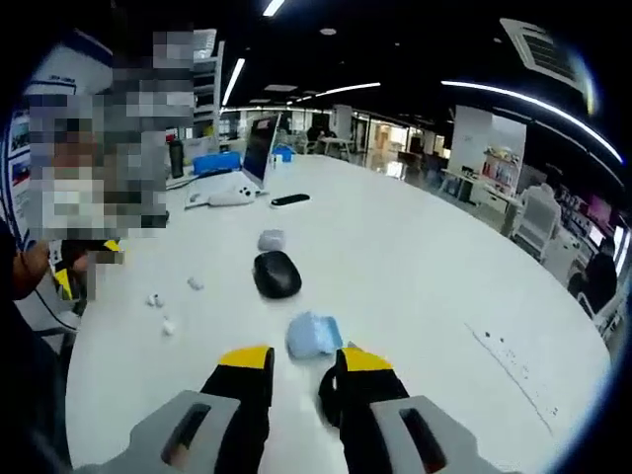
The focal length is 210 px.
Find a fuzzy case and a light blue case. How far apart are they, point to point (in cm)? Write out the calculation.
Fuzzy case: at (329, 397), depth ≈ 14.3 cm
Light blue case: at (315, 336), depth ≈ 19.3 cm
Offset in the image plane ≈ 4.1 cm
Depth offset = 19.3 - 14.3 = 5.0 cm
Total distance = sqrt(offset in the image plane^2 + depth offset^2) = sqrt(4.1^2 + 5.0^2) = 6.5 cm
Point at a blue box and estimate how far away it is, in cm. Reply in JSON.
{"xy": [218, 163], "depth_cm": 97.7}
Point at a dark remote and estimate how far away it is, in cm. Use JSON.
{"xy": [289, 198], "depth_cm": 55.9}
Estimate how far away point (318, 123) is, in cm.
566.0
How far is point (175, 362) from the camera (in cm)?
17.2
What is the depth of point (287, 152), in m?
1.188
